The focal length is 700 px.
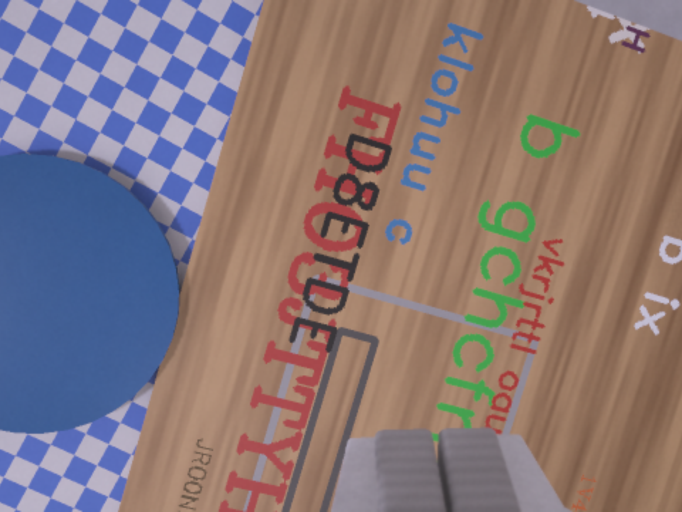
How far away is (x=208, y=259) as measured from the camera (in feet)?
0.791

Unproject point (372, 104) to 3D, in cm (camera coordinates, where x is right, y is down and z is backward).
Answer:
(1.1, -5.2, -24.2)

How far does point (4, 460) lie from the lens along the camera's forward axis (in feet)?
0.799

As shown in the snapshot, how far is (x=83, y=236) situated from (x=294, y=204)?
7.0 cm

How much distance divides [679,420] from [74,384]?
223 mm

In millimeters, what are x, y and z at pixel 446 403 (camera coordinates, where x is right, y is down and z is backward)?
(39, 54, -257)

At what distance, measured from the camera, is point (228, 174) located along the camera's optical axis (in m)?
0.239

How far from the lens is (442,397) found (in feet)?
0.841

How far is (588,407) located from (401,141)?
123 mm

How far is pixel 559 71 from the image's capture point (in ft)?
0.814

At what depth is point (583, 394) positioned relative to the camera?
0.263 m

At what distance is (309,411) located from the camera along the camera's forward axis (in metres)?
0.251

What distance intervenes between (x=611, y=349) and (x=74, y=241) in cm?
19.5

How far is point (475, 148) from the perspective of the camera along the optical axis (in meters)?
0.248
